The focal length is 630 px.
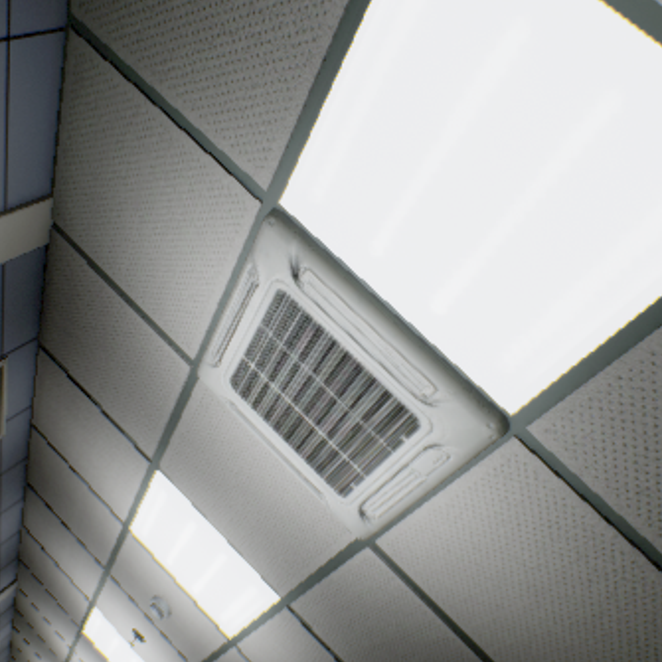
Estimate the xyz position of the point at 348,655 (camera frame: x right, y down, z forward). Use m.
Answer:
(0.09, 1.60, 3.16)

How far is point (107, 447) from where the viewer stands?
12.2ft

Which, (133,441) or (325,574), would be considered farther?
(133,441)

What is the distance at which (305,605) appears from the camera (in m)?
3.19

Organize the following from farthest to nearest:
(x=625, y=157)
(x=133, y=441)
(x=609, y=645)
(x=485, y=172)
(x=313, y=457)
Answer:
1. (x=133, y=441)
2. (x=313, y=457)
3. (x=609, y=645)
4. (x=485, y=172)
5. (x=625, y=157)

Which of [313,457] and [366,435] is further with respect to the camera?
[313,457]

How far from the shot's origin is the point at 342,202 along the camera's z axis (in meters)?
1.82

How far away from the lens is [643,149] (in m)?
1.30

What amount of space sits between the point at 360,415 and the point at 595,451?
747 millimetres

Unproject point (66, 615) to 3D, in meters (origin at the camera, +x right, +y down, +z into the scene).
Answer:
(-2.70, 2.90, 6.48)

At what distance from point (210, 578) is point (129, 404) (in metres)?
1.22

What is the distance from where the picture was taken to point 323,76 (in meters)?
1.67

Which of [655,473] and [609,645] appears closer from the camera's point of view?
[655,473]

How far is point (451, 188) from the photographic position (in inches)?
62.9

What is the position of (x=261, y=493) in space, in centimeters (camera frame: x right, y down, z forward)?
(-32, 74, 291)

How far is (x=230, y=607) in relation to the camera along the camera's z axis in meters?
3.78

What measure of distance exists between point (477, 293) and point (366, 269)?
1.16 feet

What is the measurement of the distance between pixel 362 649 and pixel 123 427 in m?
1.68

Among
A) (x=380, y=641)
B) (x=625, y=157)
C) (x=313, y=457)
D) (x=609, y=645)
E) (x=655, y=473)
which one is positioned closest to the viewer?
(x=625, y=157)

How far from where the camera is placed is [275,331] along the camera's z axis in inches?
86.4

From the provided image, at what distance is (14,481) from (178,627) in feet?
5.68

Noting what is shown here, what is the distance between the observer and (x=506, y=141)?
1456 mm

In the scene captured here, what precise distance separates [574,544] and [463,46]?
1.45 m
